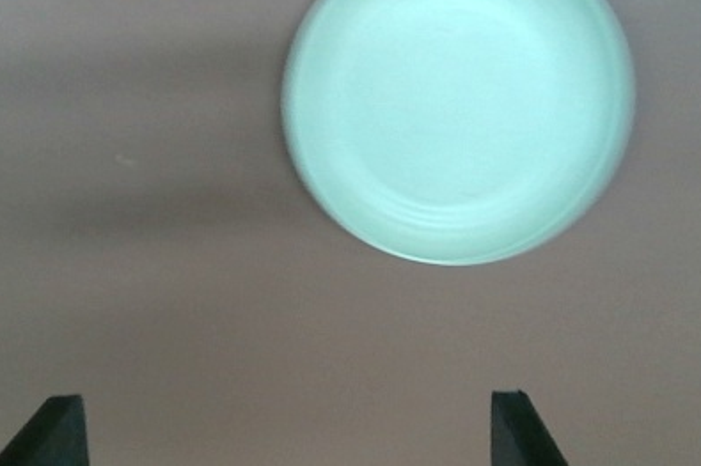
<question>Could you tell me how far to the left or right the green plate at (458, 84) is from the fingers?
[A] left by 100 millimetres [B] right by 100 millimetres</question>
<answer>[B] right by 100 millimetres</answer>
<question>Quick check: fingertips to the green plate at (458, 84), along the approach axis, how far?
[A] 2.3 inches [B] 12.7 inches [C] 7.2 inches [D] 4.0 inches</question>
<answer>[B] 12.7 inches</answer>
